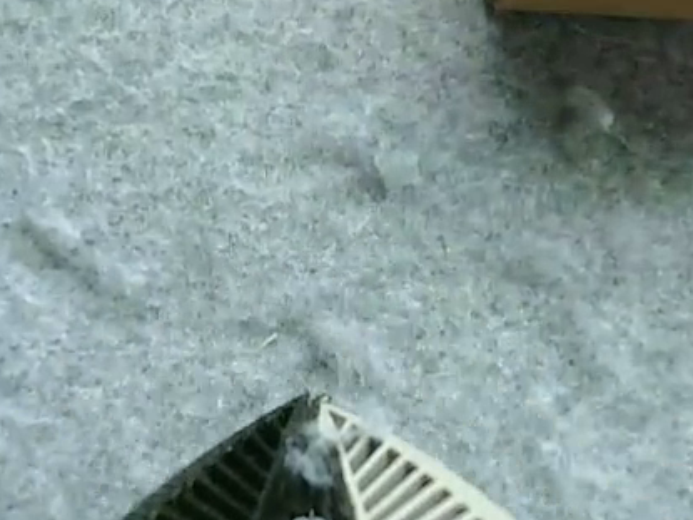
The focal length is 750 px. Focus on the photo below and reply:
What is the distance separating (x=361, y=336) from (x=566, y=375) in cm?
4.0

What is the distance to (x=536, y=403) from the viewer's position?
14.0 centimetres

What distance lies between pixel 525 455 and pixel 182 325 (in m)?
0.069

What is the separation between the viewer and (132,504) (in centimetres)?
13.5

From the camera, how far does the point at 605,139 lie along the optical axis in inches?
5.98

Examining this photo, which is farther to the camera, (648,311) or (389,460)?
(648,311)

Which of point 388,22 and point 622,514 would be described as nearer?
point 622,514

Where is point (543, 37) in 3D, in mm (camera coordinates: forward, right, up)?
(157, 40, 45)

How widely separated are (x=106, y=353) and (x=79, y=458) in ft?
0.064

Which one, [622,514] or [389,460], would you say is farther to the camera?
[622,514]

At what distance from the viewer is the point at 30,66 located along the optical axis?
154 mm

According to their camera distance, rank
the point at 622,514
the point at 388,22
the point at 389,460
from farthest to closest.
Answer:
1. the point at 388,22
2. the point at 622,514
3. the point at 389,460

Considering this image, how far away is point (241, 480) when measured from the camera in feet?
0.356

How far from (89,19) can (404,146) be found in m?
0.068

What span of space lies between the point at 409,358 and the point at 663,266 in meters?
0.053

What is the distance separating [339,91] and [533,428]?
0.076 meters

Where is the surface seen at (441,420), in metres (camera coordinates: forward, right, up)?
(0.139, 0.018, -0.030)

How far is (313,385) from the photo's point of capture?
0.140 m

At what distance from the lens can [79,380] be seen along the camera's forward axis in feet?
0.458

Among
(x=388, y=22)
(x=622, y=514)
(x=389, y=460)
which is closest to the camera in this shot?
(x=389, y=460)

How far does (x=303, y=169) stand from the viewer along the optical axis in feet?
0.490

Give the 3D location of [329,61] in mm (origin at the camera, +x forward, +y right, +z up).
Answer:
(155, -3, 40)

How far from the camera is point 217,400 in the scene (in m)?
0.139
